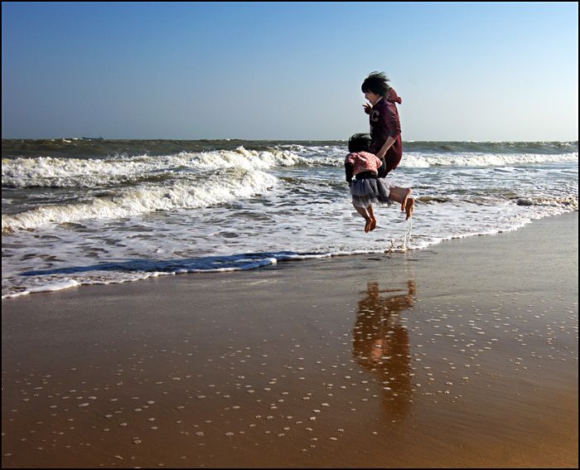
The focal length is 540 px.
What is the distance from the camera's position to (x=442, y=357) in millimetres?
2732

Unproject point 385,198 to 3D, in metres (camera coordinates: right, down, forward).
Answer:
(0.93, -0.35, 5.24)

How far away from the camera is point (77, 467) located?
1776 millimetres

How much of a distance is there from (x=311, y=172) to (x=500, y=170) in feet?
25.0

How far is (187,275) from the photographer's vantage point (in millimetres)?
5078

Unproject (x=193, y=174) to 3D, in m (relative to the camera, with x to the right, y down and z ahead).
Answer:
(-2.62, -1.64, 14.66)

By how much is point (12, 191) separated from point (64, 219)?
499 cm

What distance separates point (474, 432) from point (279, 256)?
399 cm

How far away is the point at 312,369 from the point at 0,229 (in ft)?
20.7

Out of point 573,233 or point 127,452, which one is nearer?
point 127,452

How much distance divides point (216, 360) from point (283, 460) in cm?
103

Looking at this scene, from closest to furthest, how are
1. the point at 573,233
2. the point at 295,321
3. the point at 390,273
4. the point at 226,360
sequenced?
the point at 226,360 < the point at 295,321 < the point at 390,273 < the point at 573,233

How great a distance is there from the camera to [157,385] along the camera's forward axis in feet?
8.09

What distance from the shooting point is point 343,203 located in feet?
35.4

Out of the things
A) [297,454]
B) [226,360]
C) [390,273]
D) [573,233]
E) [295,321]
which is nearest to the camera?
[297,454]

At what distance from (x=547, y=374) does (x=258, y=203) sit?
8.49 metres

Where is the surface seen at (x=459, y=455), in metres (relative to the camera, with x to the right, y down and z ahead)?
(0.57, 0.75, 1.83)

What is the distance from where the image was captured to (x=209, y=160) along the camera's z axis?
21453mm

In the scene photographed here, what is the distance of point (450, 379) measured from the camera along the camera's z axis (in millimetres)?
2461

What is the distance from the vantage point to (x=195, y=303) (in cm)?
398

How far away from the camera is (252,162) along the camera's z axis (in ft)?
78.4

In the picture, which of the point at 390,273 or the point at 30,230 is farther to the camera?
the point at 30,230

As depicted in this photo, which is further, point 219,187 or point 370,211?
point 219,187
